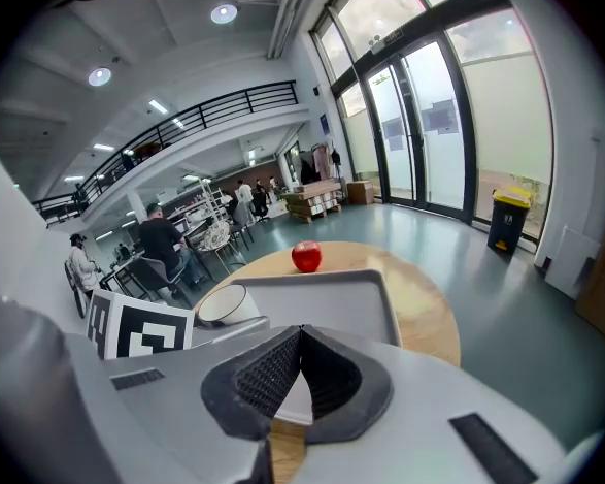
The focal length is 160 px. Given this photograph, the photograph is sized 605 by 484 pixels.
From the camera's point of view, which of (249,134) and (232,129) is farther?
(249,134)

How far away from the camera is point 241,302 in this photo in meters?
0.18

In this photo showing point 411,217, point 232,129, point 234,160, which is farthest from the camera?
point 234,160

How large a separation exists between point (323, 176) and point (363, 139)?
43.95 inches

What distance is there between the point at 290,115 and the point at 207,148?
217.1 cm

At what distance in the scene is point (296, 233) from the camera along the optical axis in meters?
2.60

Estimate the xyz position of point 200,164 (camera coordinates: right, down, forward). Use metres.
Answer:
(-3.008, -2.329, 3.904)

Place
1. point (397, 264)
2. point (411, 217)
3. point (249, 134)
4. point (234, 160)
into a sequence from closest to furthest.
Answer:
point (397, 264)
point (411, 217)
point (249, 134)
point (234, 160)

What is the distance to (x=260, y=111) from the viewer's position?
122.66 inches

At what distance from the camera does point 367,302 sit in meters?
0.25

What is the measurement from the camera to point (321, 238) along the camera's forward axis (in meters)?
2.14

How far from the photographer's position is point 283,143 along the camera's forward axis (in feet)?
15.16

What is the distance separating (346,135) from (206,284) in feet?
12.51

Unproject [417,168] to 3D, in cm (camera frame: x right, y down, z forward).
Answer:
(169.4, -109.5, 189.5)

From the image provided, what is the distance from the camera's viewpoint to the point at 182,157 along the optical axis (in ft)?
9.44

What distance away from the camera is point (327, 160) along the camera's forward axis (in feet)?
9.72

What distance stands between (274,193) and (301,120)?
2221mm

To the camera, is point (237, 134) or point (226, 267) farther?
point (237, 134)

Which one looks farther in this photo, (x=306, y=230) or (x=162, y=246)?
(x=306, y=230)

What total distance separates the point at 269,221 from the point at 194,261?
7.792 feet

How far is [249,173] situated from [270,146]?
111.3 centimetres

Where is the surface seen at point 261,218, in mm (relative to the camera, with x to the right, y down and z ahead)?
(-1234, -717, 4573)

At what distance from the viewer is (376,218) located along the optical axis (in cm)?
226.5
